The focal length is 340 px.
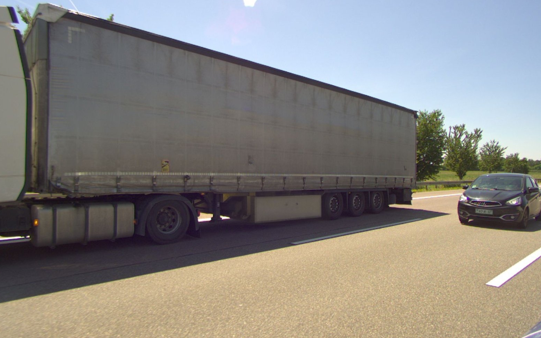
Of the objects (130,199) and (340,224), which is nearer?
(130,199)

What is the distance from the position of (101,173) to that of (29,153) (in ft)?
3.65

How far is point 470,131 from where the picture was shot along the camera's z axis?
51832mm

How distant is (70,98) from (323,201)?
755 cm

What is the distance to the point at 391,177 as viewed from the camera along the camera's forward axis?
13.2 m

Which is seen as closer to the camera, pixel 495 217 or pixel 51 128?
pixel 51 128

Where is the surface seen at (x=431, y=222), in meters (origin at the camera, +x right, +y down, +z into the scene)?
(4.68, 1.50, 10.29)

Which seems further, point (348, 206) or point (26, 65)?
point (348, 206)

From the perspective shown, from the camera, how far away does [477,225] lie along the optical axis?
9741mm

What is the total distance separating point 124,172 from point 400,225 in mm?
7288

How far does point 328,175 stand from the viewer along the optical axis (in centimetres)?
1057

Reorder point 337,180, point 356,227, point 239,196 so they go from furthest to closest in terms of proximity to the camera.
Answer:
point 337,180, point 356,227, point 239,196

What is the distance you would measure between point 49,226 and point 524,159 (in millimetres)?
92295

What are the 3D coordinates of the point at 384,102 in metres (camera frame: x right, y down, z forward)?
(4.16, -2.33, 12.81)

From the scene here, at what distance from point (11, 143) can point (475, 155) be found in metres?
56.2

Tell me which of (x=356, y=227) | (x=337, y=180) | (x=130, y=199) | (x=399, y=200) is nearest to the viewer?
(x=130, y=199)

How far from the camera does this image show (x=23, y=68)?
530 centimetres

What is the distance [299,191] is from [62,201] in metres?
6.47

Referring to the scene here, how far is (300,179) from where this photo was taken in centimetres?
971

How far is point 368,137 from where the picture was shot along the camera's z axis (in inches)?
475

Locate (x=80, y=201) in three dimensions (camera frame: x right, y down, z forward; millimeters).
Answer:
(-3494, 576, 6173)

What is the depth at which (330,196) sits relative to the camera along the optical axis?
10.7 m

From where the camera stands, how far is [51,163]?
552cm
